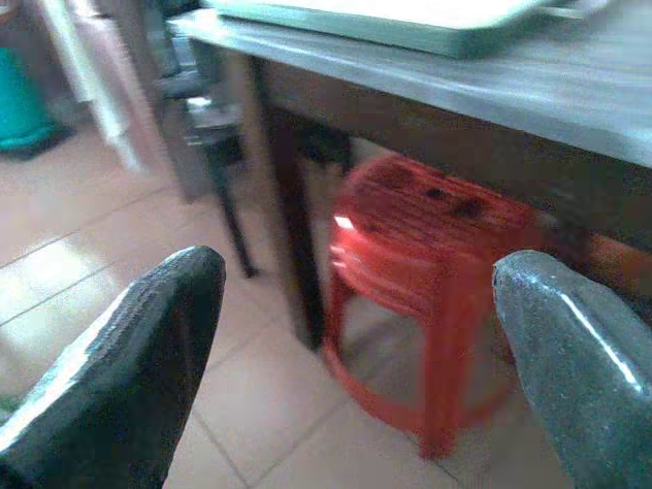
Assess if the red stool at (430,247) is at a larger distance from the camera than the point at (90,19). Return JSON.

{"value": false}

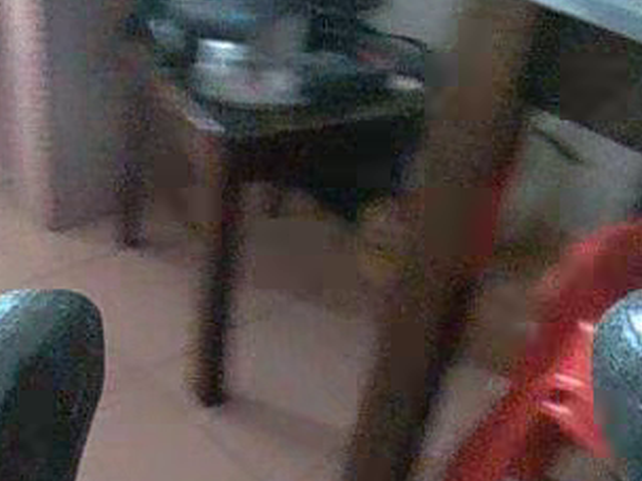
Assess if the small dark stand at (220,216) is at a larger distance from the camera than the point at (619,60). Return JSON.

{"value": true}

